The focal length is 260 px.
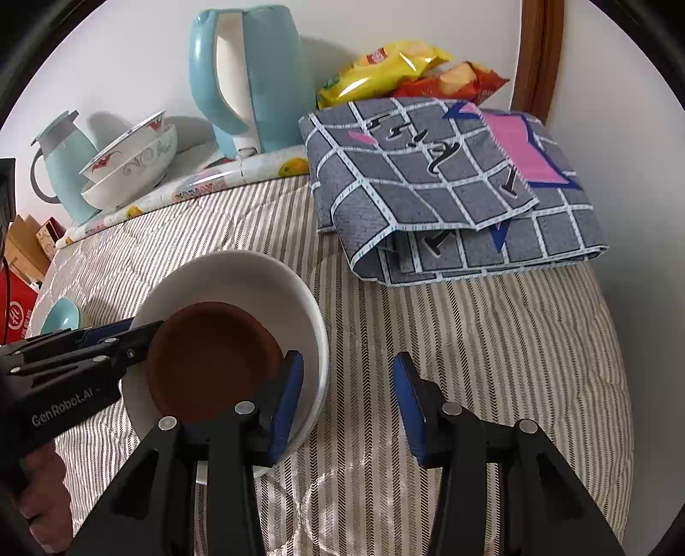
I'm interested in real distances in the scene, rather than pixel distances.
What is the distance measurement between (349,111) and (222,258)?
0.179 metres

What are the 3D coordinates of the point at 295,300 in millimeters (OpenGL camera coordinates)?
(-26, -4, -129)

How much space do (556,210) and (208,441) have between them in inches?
10.90

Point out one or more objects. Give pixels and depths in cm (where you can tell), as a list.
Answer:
- white bowl (239, 274): 14.1 cm
- brown dish (210, 363): 11.8 cm
- teal jug (64, 162)
- light blue kettle (252, 77): 19.6 cm
- folded grey checked cloth (428, 179): 18.5 cm

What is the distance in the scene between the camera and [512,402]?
13.4 cm

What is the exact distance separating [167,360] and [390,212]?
14.4cm

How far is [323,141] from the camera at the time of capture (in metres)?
0.182

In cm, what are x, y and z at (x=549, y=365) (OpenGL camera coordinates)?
(14.4, -5.3, -14.2)

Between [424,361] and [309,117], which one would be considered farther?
[309,117]

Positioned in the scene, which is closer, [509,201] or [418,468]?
[418,468]

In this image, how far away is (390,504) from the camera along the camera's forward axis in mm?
113

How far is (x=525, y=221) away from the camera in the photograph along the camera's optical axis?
0.595ft

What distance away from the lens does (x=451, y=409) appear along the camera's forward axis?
7.5 centimetres

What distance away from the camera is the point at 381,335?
16.7 centimetres

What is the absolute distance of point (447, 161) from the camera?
0.631ft

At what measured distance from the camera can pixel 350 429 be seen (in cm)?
13.9

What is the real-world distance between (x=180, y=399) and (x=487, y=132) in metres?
0.299
